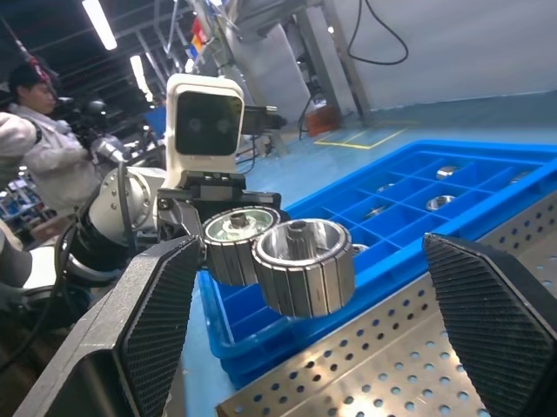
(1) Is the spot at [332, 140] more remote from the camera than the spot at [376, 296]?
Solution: yes
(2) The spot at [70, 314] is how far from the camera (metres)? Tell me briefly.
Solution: Close to 0.324 m.
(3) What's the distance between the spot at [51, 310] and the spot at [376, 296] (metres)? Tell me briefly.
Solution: Just about 0.291 m.
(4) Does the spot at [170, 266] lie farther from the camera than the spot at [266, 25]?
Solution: no
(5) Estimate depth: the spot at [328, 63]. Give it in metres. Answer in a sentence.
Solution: It's roughly 1.230 m from the lens.
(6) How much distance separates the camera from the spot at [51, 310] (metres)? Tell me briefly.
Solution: About 0.312 m from the camera.
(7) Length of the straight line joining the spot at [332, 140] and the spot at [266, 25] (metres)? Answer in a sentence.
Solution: I get 0.428 m.
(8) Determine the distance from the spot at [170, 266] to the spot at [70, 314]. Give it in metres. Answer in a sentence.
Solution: It comes to 0.310 m.
